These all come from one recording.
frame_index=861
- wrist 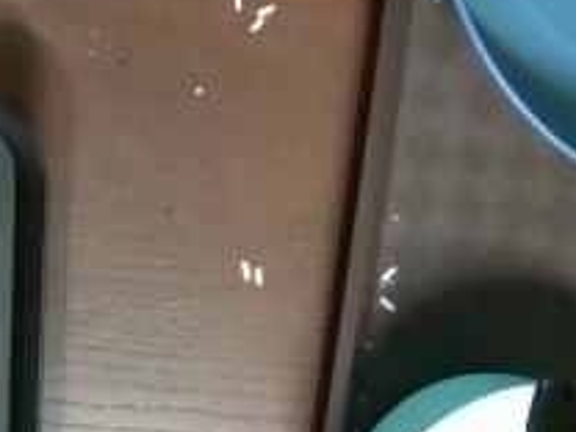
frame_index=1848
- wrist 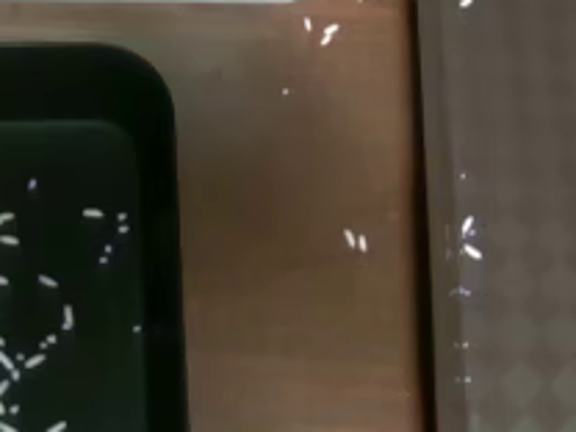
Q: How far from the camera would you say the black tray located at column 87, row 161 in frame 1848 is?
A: 31.4 cm.
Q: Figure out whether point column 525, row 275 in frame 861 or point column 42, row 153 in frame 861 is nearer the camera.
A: Point column 42, row 153 in frame 861.
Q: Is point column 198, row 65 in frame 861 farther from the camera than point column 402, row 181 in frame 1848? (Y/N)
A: N.
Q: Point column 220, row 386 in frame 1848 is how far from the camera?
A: 30.3 cm.
